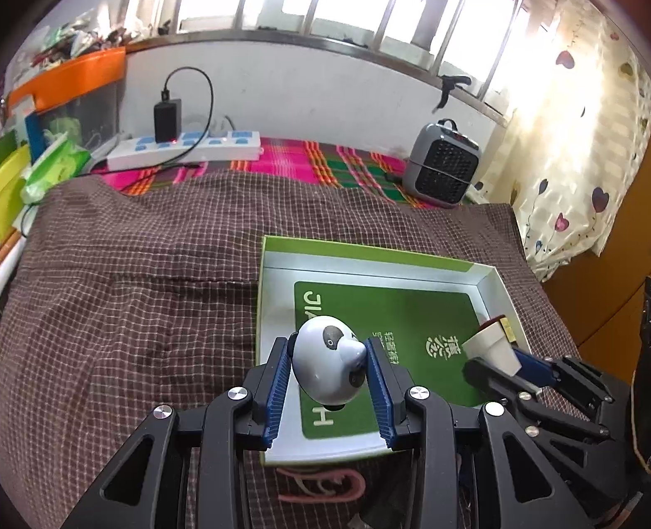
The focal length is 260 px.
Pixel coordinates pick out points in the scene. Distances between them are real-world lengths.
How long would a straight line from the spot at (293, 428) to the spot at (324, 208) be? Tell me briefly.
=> About 8.5in, straight-line.
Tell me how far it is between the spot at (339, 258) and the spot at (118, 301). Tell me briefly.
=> They're about 7.2in apart.
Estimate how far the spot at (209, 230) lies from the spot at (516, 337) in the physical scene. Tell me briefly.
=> Roughly 12.2in in a straight line.
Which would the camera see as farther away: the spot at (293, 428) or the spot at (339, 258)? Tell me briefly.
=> The spot at (339, 258), it's more distant.
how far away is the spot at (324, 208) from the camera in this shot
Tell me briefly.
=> I'd say 10.8in.
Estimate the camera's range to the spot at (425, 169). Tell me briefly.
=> Estimated at 14.0in.
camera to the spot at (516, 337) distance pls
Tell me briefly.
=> 7.6in, roughly.
